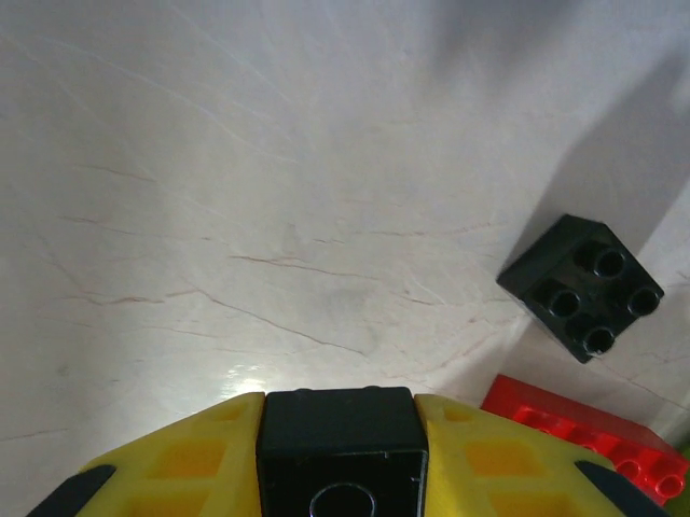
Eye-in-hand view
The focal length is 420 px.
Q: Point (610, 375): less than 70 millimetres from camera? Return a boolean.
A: false
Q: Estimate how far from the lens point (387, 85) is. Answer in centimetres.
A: Depth: 12.5 centimetres.
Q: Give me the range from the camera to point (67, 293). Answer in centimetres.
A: Depth: 13.7 centimetres.
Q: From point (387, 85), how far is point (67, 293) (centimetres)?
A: My estimate is 12.1 centimetres.
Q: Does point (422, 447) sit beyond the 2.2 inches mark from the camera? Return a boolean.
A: true
